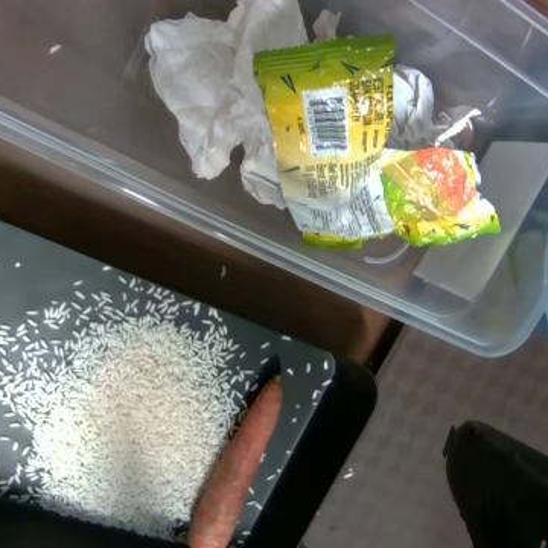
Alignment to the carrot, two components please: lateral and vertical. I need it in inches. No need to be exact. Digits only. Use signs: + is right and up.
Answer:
(+0, -7)
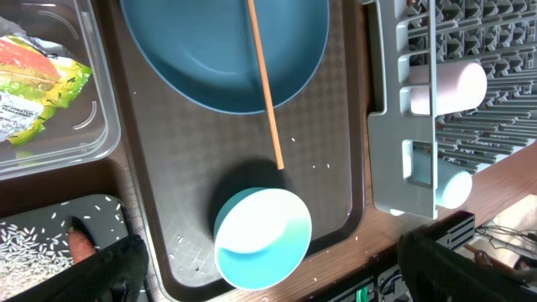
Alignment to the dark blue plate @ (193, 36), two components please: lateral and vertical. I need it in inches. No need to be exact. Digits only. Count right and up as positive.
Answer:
(-3, +2)
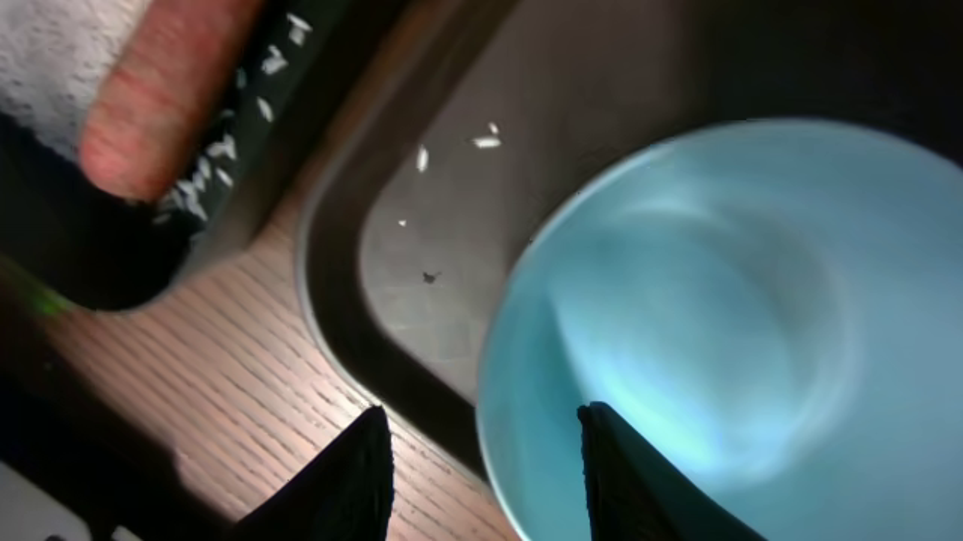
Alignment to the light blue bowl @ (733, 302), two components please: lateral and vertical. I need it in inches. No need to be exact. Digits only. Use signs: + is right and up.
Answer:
(+3, +0)
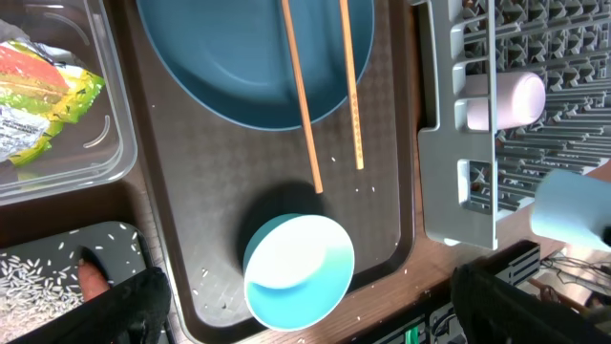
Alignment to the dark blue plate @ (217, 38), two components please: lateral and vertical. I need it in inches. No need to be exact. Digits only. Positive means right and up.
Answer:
(-3, +2)
